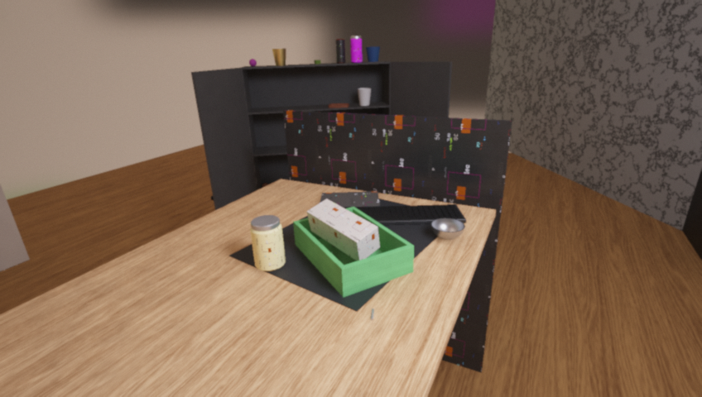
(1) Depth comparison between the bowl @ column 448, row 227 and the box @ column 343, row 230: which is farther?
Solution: Farther: the bowl
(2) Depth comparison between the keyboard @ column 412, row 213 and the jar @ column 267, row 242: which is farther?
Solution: Farther: the keyboard
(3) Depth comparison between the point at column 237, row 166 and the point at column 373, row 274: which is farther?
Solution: Farther: the point at column 237, row 166
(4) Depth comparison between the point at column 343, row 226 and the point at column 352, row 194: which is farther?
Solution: Farther: the point at column 352, row 194
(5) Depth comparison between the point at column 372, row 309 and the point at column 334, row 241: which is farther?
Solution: Farther: the point at column 334, row 241
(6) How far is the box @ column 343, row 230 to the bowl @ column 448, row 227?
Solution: I'd say 37.7 cm.
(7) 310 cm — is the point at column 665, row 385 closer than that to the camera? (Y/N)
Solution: Y.
